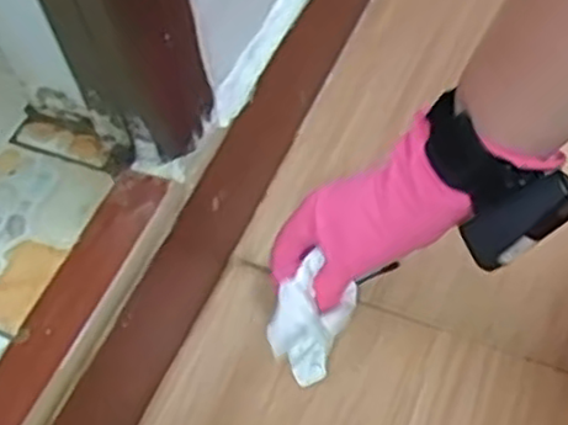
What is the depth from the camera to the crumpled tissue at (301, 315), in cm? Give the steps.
Edge pixels: (321, 253), (276, 359)
Physical size across the line of sight ≈ 8.1 cm
Apparent size = √((321 - 276)² + (359 - 253)²) = 115 px
Focal length ≈ 820 px
Depth = focal length × physical size / apparent size = 820 × 8.1 / 115 = 57.8 cm
